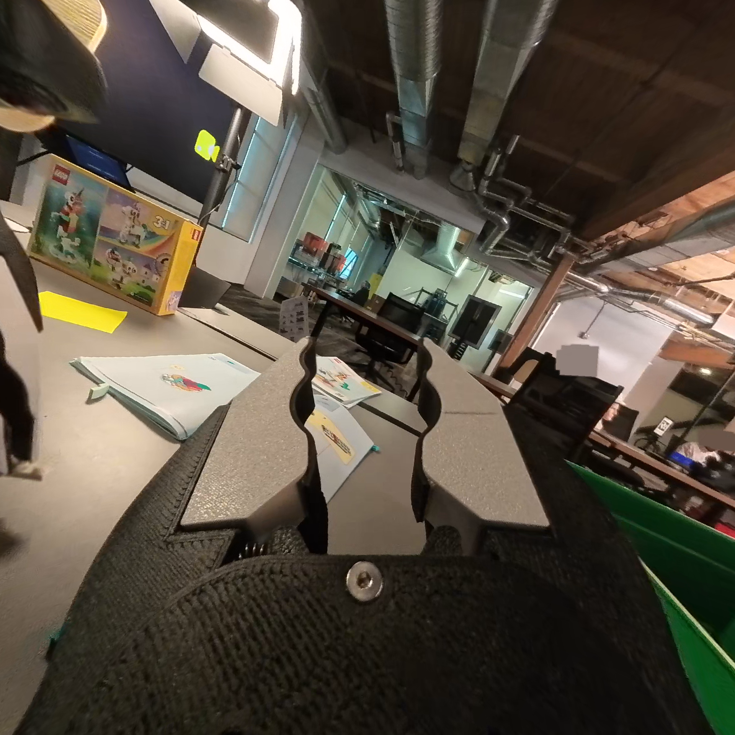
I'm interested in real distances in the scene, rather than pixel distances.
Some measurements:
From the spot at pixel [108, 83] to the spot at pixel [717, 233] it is 4.32 meters.
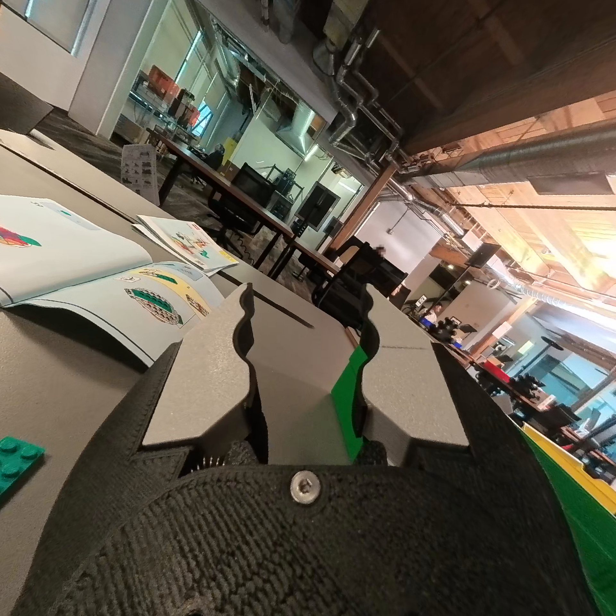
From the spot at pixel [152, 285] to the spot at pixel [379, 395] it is 0.24 meters.
